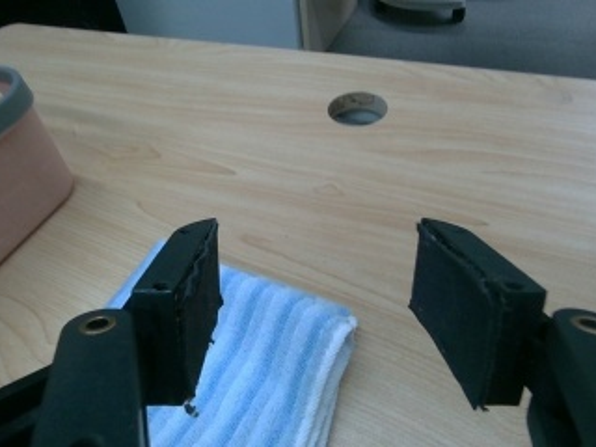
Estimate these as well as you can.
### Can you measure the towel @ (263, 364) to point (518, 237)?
about 166 mm

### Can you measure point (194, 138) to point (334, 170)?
about 125 mm

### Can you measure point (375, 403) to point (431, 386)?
about 28 mm

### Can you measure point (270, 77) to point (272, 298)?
about 263 mm

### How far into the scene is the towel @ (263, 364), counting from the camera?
about 189 mm

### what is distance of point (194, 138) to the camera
about 338 mm

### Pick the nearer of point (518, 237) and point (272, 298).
point (272, 298)

